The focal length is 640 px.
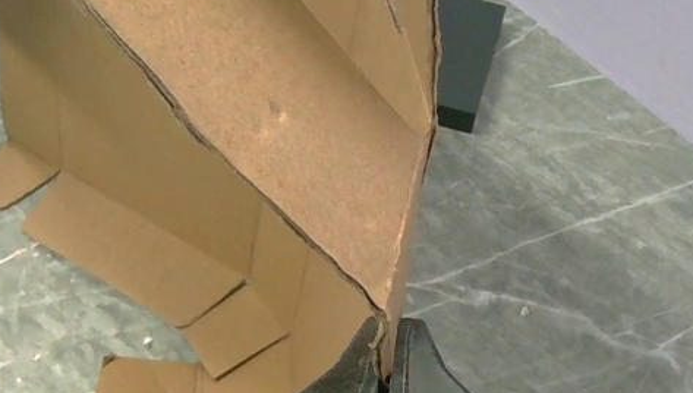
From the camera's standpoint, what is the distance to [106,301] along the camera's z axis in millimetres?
457

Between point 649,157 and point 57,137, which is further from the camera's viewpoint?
point 649,157

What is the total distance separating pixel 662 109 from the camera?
0.582 m

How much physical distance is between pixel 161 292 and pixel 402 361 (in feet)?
1.229

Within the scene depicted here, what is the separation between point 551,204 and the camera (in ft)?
1.696

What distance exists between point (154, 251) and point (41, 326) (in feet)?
0.285

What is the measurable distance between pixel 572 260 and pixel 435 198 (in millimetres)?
120

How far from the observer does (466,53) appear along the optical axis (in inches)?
23.31

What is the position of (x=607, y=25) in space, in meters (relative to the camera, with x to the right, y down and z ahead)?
(0.251, -0.164, 0.601)

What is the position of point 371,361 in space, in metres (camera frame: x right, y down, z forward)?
(0.004, 0.029, 0.110)

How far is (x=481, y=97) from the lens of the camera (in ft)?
1.941

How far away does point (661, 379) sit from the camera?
0.422m

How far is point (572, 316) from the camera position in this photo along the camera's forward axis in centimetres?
45.3

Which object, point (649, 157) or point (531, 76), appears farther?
point (531, 76)

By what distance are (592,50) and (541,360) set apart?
0.343 m

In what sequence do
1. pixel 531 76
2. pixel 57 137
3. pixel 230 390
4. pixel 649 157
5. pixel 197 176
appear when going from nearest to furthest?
pixel 230 390 < pixel 197 176 < pixel 57 137 < pixel 649 157 < pixel 531 76

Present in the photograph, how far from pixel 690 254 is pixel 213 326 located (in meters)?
0.376

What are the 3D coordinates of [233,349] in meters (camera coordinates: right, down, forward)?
(-0.074, 0.102, 0.426)

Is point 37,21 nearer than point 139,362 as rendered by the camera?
No

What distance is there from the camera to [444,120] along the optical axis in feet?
1.844

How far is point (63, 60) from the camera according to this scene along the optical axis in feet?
1.544

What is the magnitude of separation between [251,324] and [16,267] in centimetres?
17.4

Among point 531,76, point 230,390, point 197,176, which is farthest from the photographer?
point 531,76
